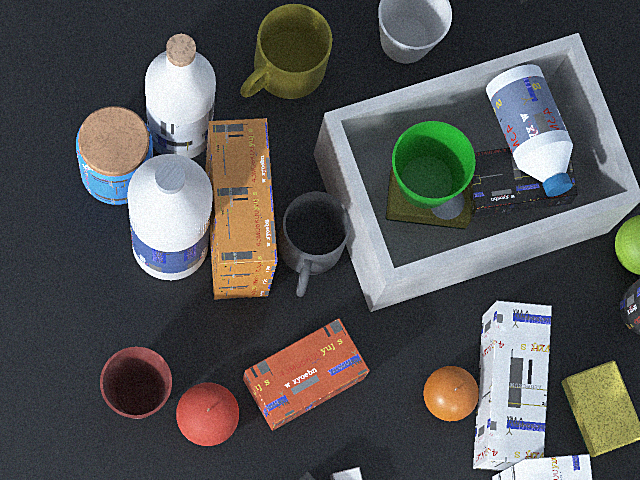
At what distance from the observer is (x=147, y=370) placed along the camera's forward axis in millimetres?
2077

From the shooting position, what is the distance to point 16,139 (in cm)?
214.8

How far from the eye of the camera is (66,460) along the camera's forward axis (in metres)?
2.073

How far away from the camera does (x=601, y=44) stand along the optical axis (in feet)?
7.318

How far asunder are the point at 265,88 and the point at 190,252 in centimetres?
27.2

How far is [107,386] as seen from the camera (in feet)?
6.649

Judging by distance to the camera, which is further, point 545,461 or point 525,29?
point 525,29

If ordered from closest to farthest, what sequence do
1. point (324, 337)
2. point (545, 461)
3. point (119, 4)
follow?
point (545, 461) → point (324, 337) → point (119, 4)

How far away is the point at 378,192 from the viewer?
2165 millimetres

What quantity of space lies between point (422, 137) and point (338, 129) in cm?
10.6

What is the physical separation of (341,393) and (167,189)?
403 mm

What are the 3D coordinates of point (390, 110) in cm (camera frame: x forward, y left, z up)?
(204.0, -7.8, 14.3)

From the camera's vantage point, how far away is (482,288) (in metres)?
2.153

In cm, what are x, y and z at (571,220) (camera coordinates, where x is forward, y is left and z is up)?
(200.3, -27.3, 2.1)

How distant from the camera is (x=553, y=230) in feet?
6.604

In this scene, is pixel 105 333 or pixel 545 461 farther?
pixel 105 333

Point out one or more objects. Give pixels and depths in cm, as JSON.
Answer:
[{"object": "sponge", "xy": [602, 408], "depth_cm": 209.6}, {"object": "cup", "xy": [432, 163], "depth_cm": 209.4}]

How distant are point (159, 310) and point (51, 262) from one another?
136 millimetres
